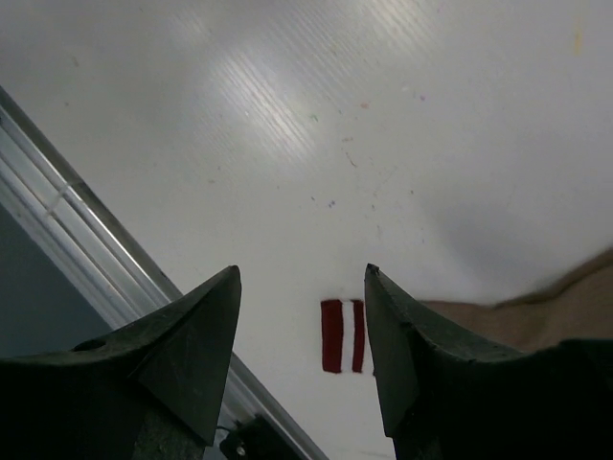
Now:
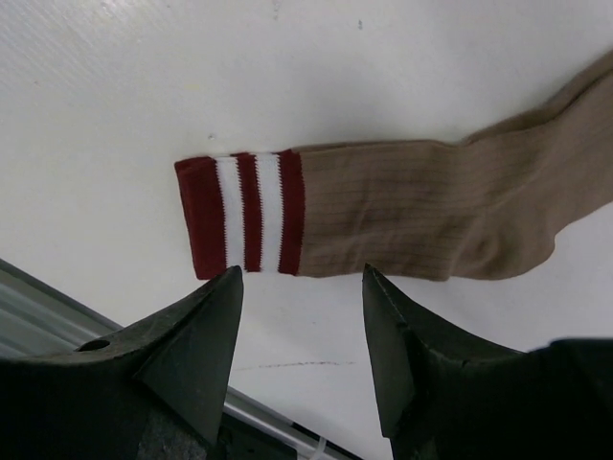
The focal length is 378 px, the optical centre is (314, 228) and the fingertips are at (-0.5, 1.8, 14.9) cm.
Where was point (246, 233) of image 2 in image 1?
[355, 346]
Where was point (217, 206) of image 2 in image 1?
[340, 328]
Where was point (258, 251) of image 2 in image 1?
[361, 358]
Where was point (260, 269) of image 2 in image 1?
[361, 371]
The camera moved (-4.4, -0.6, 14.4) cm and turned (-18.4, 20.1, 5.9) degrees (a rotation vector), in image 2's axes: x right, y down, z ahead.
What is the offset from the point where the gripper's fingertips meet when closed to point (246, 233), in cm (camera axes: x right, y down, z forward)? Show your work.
Same point in image 1: (355, 346)
Lens distortion: small, but the parallax is too slight for a reliable depth
Estimated depth ≈ 19.8 cm
Right of the camera = (x - centre x) * depth / focal length = (246 - 314) * 19.8 / 378 = -3.6 cm
Down from the camera = (y - centre y) * depth / focal length = (233 - 228) * 19.8 / 378 = 0.3 cm
From the fingertips = (right, down, depth) - fingertips = (-3.6, 0.3, 19.8) - (-0.5, 1.8, 14.9) = (-3.1, -1.5, 4.9) cm
Would the fingertips close on that exact spot? no
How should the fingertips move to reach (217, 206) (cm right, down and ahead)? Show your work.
Same point in image 1: (340, 328)
Lens distortion: small
With the camera's turn undone = (340, 328) rotated by (18.4, -20.1, -5.9) degrees = (209, 208)
Parallax in x = 209 - 217 = -8 px, too small to triangulate
Estimated depth ≈ 18.5 cm
Right of the camera = (x - centre x) * depth / focal length = (217 - 314) * 18.5 / 378 = -4.7 cm
Down from the camera = (y - centre y) * depth / focal length = (206 - 228) * 18.5 / 378 = -1.1 cm
From the fingertips = (right, down, depth) - fingertips = (-4.7, -1.1, 18.5) - (-0.5, 1.8, 14.9) = (-4.2, -2.9, 3.6) cm
Would the fingertips close on that exact spot? no
